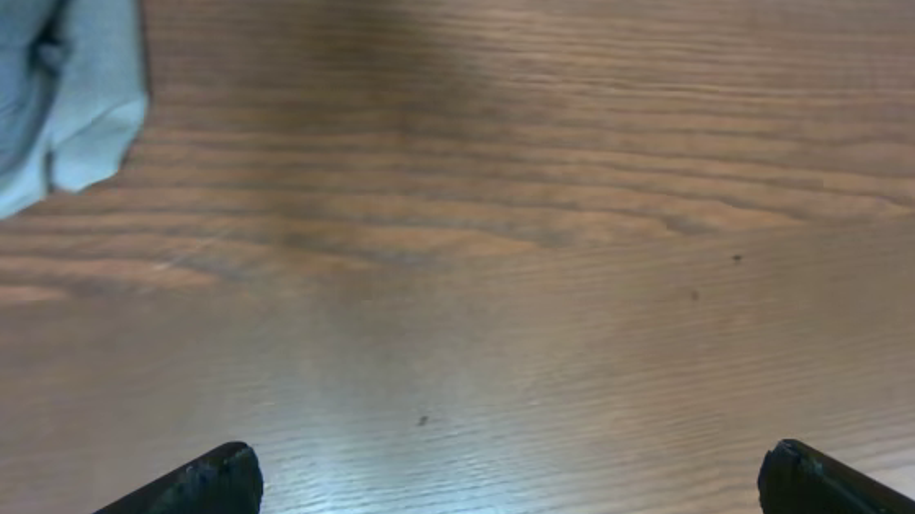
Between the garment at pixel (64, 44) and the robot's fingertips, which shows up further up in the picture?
the garment at pixel (64, 44)
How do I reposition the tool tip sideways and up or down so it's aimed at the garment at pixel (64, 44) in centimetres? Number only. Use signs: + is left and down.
[19.0, -6.5]
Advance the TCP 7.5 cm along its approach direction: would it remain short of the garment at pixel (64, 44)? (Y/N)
Y
